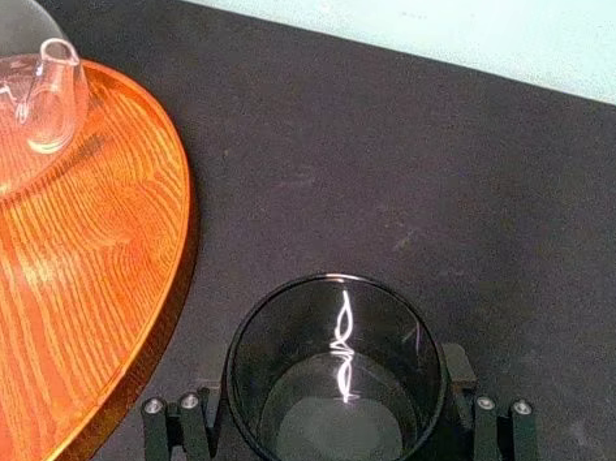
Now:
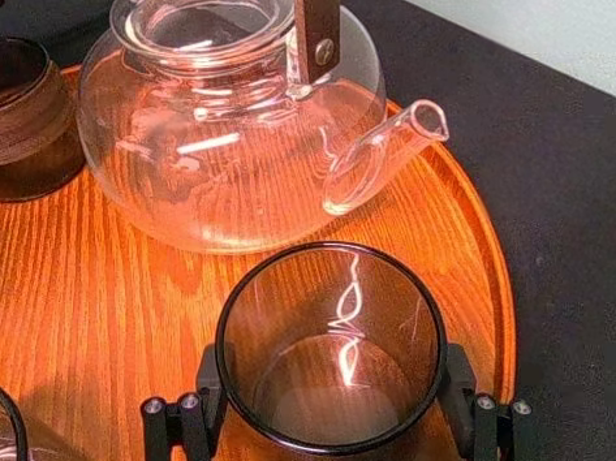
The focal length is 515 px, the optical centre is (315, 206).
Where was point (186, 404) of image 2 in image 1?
on the gripper
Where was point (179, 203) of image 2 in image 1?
out of view
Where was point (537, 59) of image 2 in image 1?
[234, 10]
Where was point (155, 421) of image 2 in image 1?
on the gripper
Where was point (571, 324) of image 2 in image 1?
[247, 188]
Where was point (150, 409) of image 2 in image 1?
on the gripper
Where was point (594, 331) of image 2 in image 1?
[264, 187]
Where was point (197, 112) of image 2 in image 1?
out of view
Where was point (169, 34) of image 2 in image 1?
out of view
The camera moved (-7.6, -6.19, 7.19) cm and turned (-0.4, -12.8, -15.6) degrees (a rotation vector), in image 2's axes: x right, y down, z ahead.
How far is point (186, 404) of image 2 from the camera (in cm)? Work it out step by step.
Same point in image 1: it moves with the camera, so can't triangulate
Estimated depth ≈ 15.0 cm
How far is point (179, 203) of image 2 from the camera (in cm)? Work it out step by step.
Same point in image 1: out of view, so can't triangulate
Estimated depth ≈ 21.1 cm
